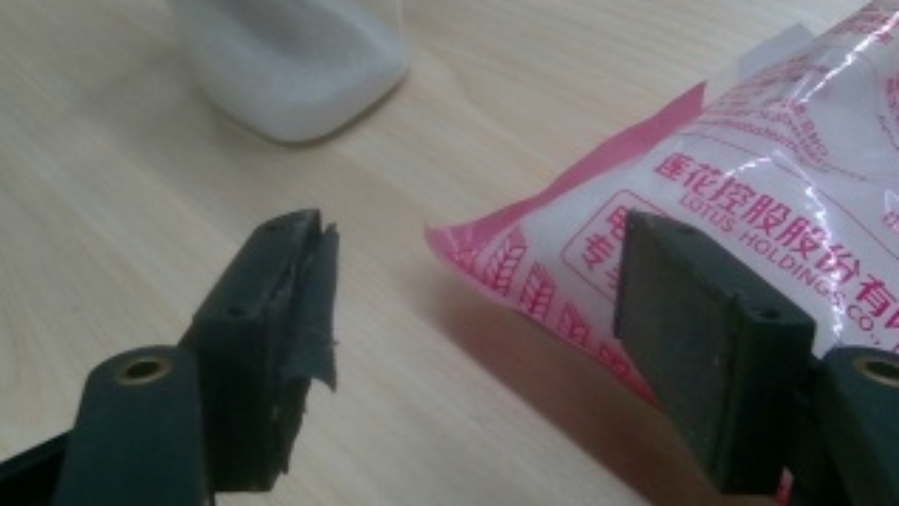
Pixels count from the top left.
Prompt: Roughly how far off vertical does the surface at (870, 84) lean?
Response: 77 degrees.

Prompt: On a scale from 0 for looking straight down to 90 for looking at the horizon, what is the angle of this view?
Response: 36 degrees.

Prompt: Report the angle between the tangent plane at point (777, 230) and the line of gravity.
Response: 74 degrees.

